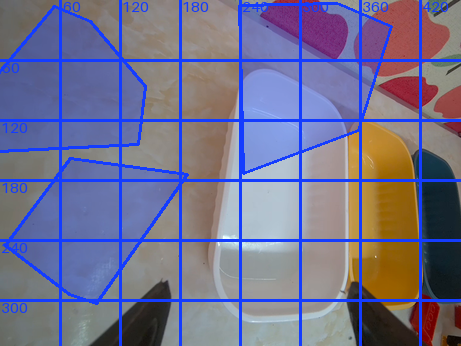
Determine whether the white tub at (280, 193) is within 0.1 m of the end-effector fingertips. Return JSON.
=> {"estimate": false}
